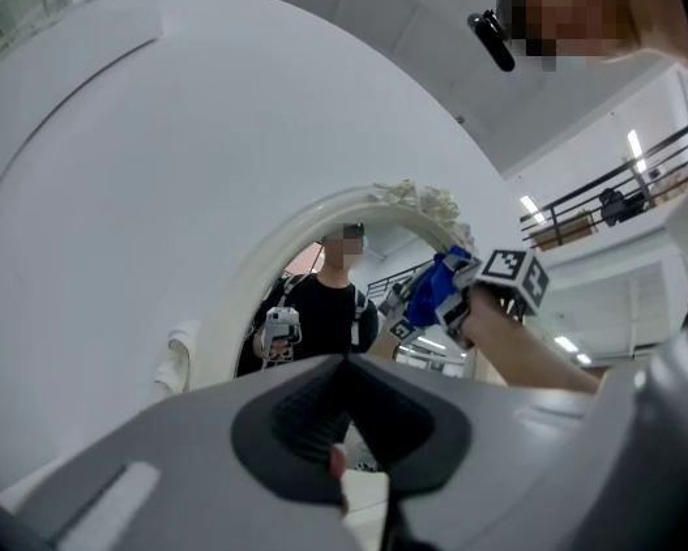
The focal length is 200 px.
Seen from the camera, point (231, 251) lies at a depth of 10 inches.
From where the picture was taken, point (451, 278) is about 13 inches away.
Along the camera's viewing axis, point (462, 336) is 10 inches out.
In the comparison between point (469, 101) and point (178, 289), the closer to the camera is point (178, 289).
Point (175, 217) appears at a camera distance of 9 inches.
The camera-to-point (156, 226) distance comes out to 9 inches.
